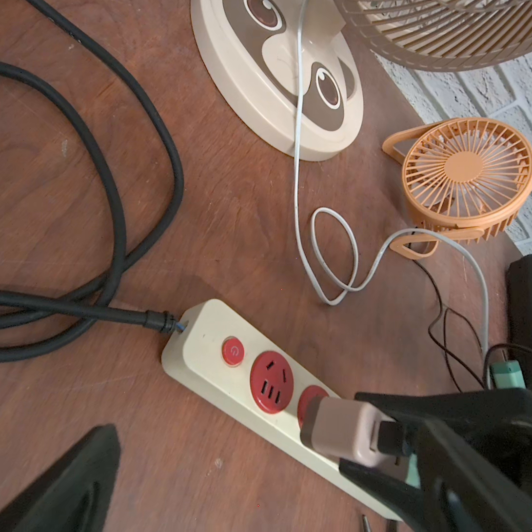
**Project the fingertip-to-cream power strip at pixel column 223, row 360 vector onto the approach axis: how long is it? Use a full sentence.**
Counting only the direction the gripper points, the cream power strip is ahead of the jaw tips by 8.0 centimetres.

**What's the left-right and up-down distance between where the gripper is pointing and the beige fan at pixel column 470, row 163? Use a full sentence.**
Depth aside, aligning with the beige fan at pixel column 470, row 163 needs a move of 21.9 centimetres right and 0.4 centimetres up.

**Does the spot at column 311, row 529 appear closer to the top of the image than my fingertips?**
No.

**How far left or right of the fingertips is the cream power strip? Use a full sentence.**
Measured sideways from the fingers, the position of the cream power strip is 2.7 centimetres left.

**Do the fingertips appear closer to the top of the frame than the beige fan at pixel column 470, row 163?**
No.

